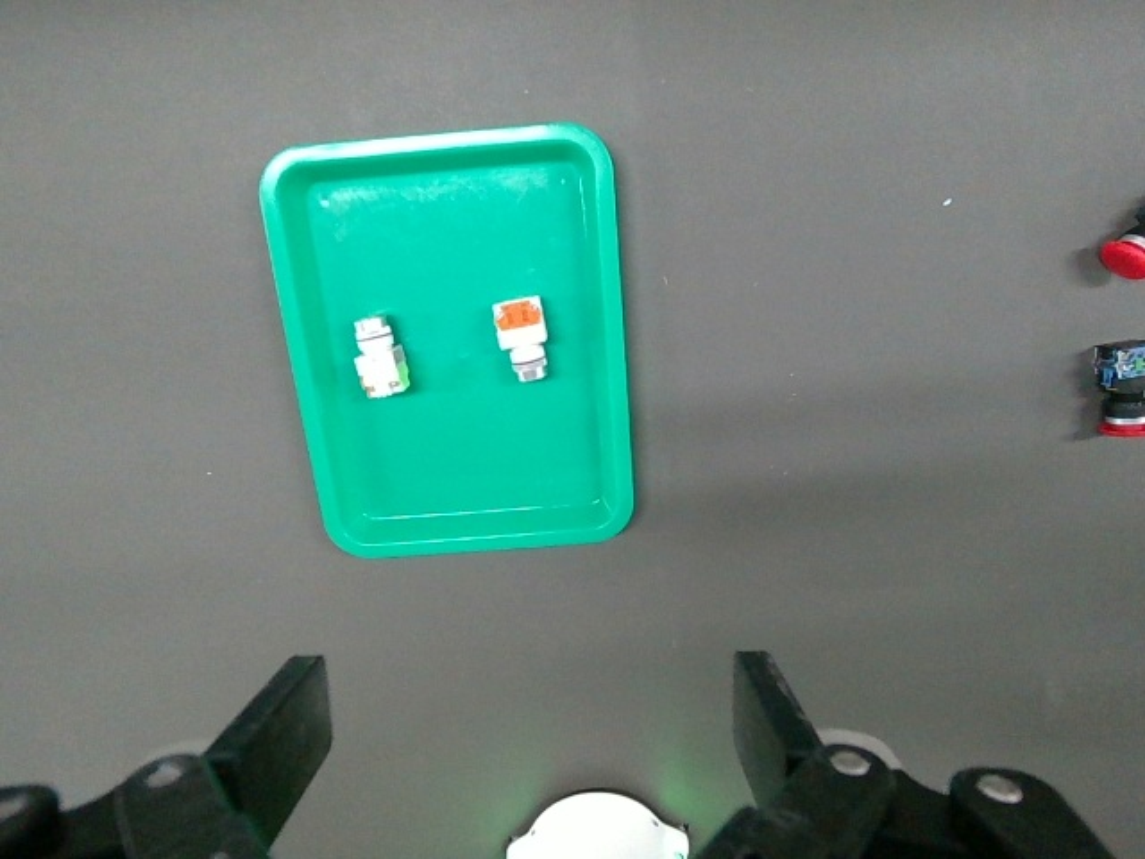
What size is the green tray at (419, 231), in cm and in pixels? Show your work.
True size ≈ 32.9 cm
Opposite edges: (432, 136), (469, 550)
Size in pixels = √((469 - 432)² + (550 - 136)²) = 416 px
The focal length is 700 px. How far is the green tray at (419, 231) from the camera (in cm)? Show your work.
Depth = focal length · true size / size in pixels = 700 · 32.9 / 416 = 55.4 cm
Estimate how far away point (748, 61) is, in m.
0.510
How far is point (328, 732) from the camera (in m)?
0.153
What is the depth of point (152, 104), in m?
0.519
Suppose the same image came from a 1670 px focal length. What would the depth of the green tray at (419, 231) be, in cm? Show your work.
Depth = focal length · true size / size in pixels = 1670 · 32.9 / 416 = 132.1 cm
